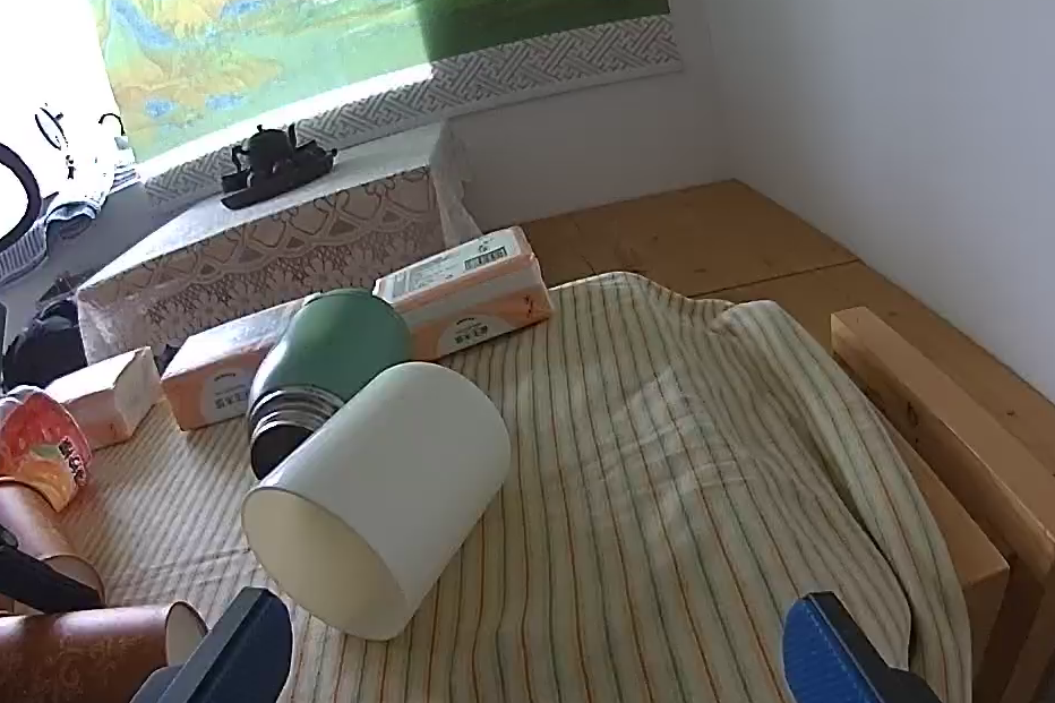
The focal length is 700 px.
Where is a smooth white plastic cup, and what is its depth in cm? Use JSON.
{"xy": [363, 517], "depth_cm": 22.1}
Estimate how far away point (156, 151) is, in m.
1.626
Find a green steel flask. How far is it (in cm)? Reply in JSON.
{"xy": [345, 339], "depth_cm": 34.1}
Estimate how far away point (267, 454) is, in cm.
30.1
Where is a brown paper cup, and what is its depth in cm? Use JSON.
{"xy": [56, 670], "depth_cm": 17.9}
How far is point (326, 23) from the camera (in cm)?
151.5
